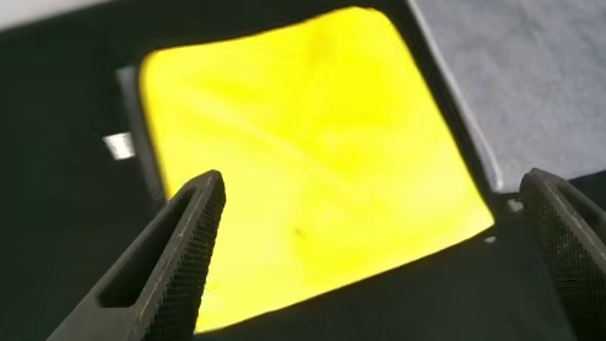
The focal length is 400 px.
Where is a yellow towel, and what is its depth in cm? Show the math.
Pixel: (304, 144)
Opposite edges: (285, 27), (347, 284)
Size in the image = √((347 − 285)² + (284 − 27)²) = 264 px
Physical size ≈ 26.8 cm
Depth = focal length × physical size ÷ size in the image = 400 × 26.8 ÷ 264 = 40.6 cm
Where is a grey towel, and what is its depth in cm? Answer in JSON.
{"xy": [573, 70], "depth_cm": 43.0}
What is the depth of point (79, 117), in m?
0.377
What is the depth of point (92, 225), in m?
0.353
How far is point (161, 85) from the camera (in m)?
0.383
